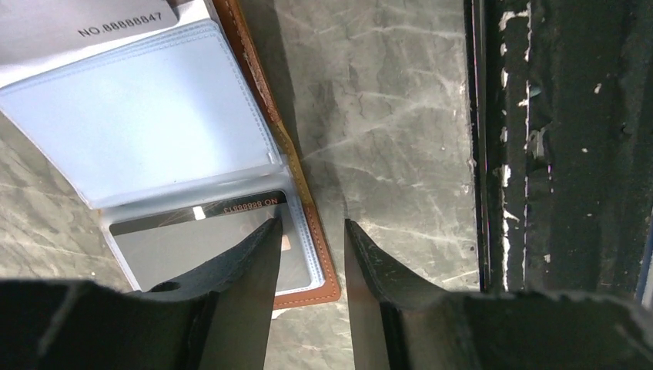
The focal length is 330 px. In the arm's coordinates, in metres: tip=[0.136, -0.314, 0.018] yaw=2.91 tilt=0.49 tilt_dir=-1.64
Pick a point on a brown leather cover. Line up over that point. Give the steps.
Brown leather cover: at (323, 294)
Going straight down, the gripper lands at: (313, 221)
Gap right in the picture ≈ 0.004 m
Gap up in the picture ≈ -0.047 m
Picture right, in the arm's axes = (cos(yaw), sin(yaw)) = (cos(2.91), sin(2.91)) = (-0.973, 0.230)
Picture up, in the arm's axes = (-sin(yaw), cos(yaw)) = (-0.230, -0.973)
Move = gap right * picture right + gap up * picture up = 0.004 * (-0.973, 0.230) + (-0.047) * (-0.230, -0.973) = (0.007, 0.047) m
Goal = tip + move = (0.136, -0.314) + (0.007, 0.047) = (0.143, -0.267) m
Distance to move = sqrt(0.007^2 + 0.047^2) = 0.048 m
Lined up before moving (within 0.02 m)? 0.048 >= 0.02, so no
